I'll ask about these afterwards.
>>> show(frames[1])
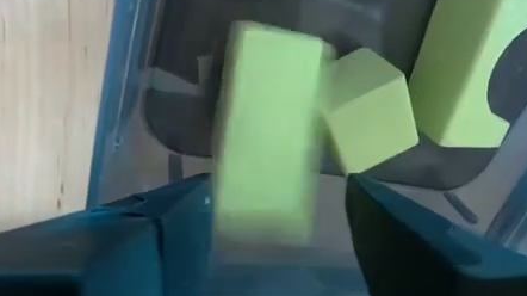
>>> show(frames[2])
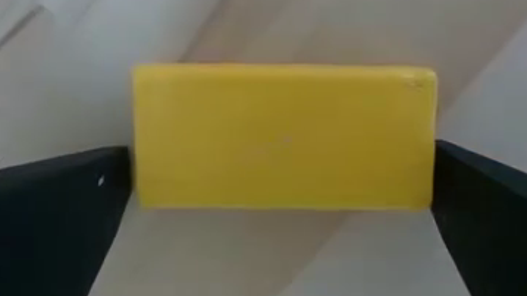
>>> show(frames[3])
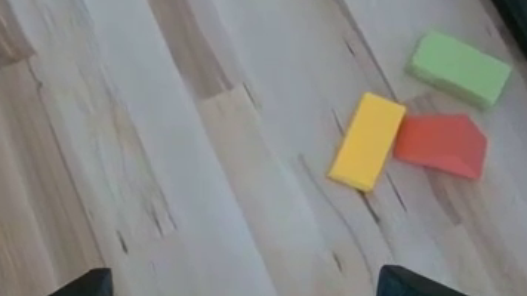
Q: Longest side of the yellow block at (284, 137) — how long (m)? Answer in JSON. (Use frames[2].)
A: {"estimate_m": 0.05}
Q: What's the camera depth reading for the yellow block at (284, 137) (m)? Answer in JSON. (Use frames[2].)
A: {"estimate_m": 0.08}
